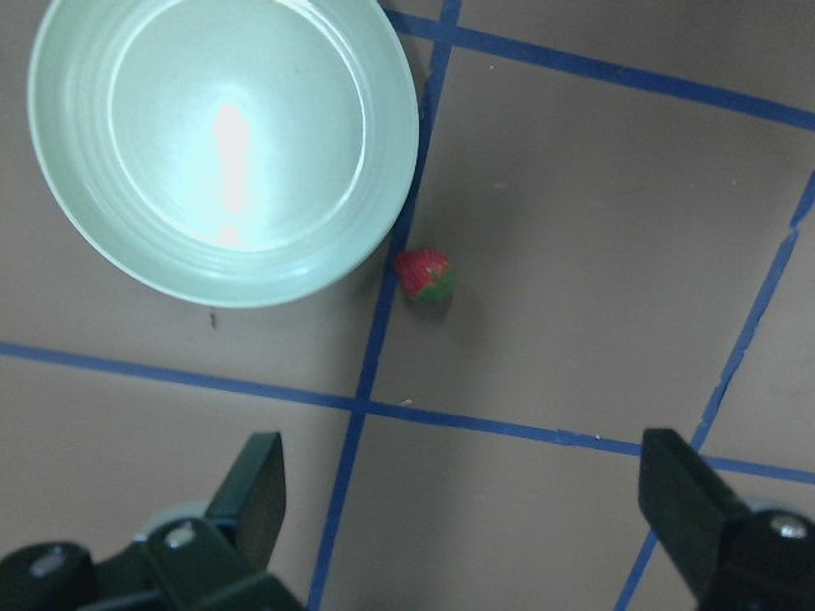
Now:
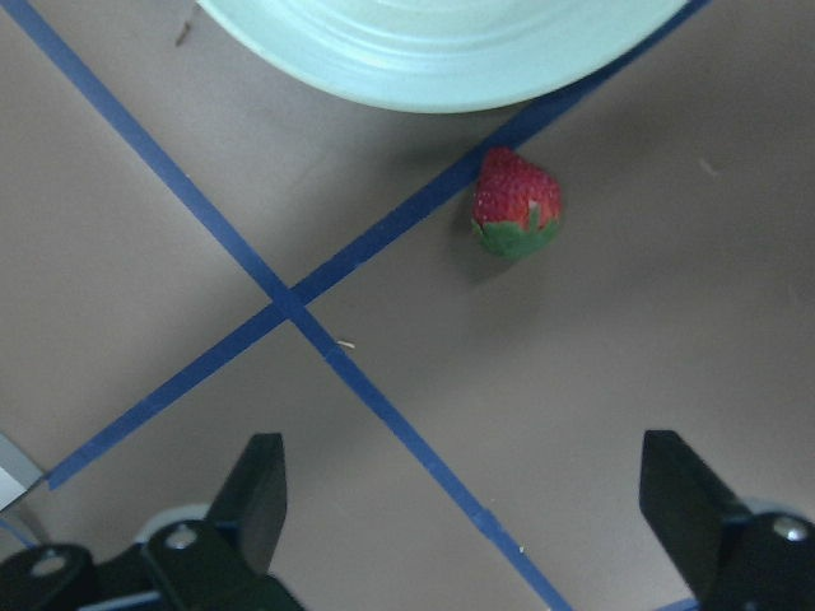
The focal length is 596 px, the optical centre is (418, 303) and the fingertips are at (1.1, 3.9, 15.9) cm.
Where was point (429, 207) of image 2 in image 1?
[388, 306]
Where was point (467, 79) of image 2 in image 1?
[356, 240]
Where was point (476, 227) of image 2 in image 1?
[414, 298]
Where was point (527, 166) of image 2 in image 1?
[413, 253]
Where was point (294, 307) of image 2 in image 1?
[364, 405]
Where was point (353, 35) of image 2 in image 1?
[292, 263]
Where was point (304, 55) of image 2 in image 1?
[279, 289]
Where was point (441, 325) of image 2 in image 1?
[443, 354]
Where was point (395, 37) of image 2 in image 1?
[311, 249]
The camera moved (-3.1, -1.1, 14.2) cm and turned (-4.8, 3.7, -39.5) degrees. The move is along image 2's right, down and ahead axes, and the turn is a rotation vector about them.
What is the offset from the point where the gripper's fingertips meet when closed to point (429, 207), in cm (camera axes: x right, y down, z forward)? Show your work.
Same point in image 1: (388, 306)
Lens distortion: small
Corrected for the turn = (388, 306) rotated by (4.8, -3.7, 39.5) degrees = (374, 227)
Parallax in x = 374 - 429 = -55 px
Pixels from centre = 374 - 418 = -44 px
Depth = (focal length · move right - pixels from centre · move ahead) / parallax = (596 · (-3.1) - (-44) · 14.2) / (-55) = (-1847.6 - (-624.8)) / (-55) = -1222.8 / (-55) = 22.2 cm
Right of the camera = (x - centre x) · depth / focal length = (429 - 418) · 22.2 / 596 = 0.4 cm
Down from the camera = (y - centre y) · depth / focal length = (207 - 303) · 22.2 / 596 = -3.6 cm
Offset = (right, down, depth) - fingertips = (0.4, -3.6, 22.2) - (1.1, 3.9, 15.9) = (-0.7, -7.5, 6.3) cm
Is that point where the fingertips would close? no
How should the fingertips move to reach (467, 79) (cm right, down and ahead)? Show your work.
Same point in image 1: (356, 240)
Lens distortion: small
Corrected for the turn = (356, 240) rotated by (4.8, -3.7, 39.5) degrees = (391, 154)
Parallax in x = 391 - 467 = -76 px
Pixels from centre = 391 - 418 = -27 px
Depth = (focal length · move right - pixels from centre · move ahead) / parallax = (596 · (-3.1) - (-27) · 14.2) / (-76) = (-1847.6 - (-383.4)) / (-76) = -1464.2 / (-76) = 19.3 cm
Right of the camera = (x - centre x) · depth / focal length = (467 - 418) · 19.3 / 596 = 1.6 cm
Down from the camera = (y - centre y) · depth / focal length = (79 - 303) · 19.3 / 596 = -7.3 cm
Offset = (right, down, depth) - fingertips = (1.6, -7.3, 19.3) - (1.1, 3.9, 15.9) = (0.5, -11.2, 3.4) cm
Is that point where the fingertips would close? no
